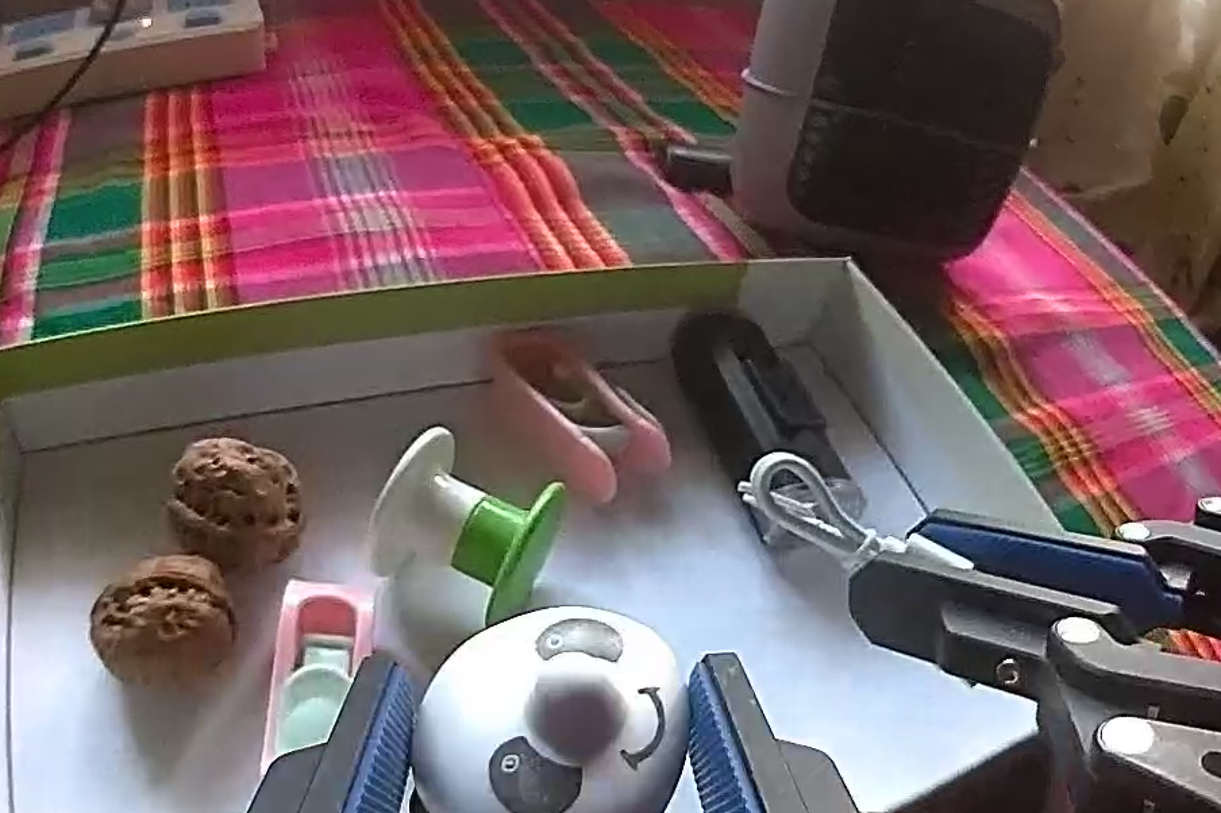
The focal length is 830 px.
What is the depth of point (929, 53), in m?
0.236
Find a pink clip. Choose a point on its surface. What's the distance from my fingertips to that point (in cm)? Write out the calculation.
Where the fingertips would meet: pixel (545, 682), depth ≈ 13.1 cm
Pink clip: pixel (559, 404), depth ≈ 20.3 cm
Ahead = object depth − fingertip depth = 20.3 − 13.1 = 7.2 cm
Right of the fingertips ≈ 0.3 cm
Down from the fingertips ≈ -5.0 cm
Straight-line distance = √(ahead² + right² + down²) = √(7.2² + 0.3² + (-5.0)²) = 8.8 cm
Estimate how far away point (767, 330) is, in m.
0.243
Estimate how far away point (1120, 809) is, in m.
0.079
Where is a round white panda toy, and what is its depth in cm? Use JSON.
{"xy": [551, 732], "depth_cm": 10.4}
